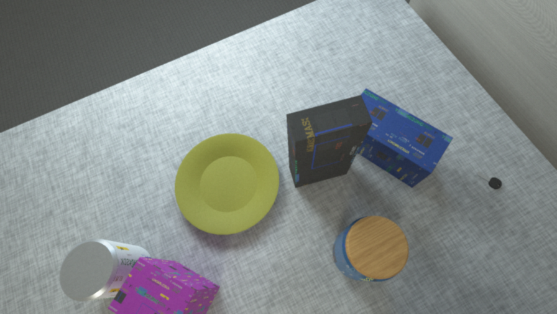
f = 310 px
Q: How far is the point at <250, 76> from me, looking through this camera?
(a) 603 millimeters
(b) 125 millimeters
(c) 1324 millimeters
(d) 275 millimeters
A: a
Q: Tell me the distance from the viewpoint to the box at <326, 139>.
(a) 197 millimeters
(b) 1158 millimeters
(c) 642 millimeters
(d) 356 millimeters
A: d
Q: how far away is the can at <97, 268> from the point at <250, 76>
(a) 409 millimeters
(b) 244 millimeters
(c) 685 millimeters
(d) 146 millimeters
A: a
